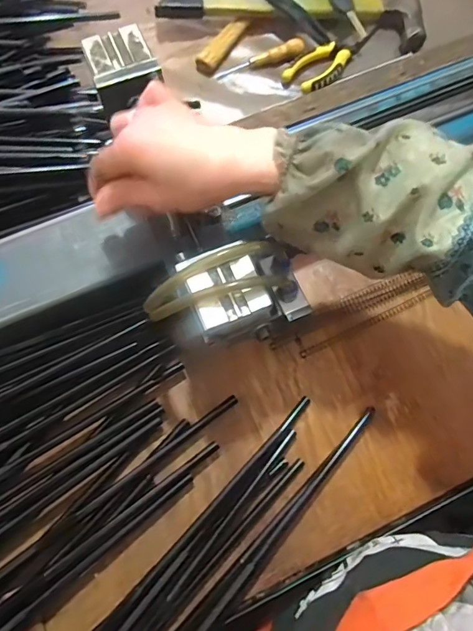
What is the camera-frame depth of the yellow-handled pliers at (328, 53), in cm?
57.6
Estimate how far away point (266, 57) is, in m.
0.565
